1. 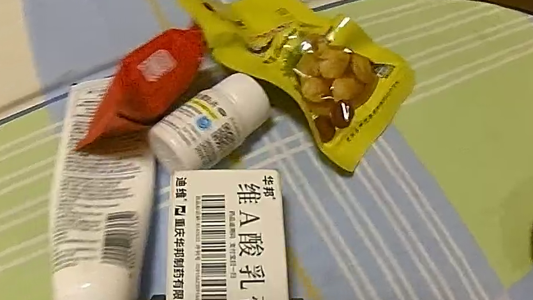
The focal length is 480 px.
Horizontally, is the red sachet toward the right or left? Left
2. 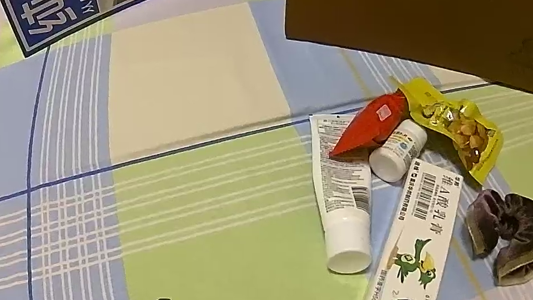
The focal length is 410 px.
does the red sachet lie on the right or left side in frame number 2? Right
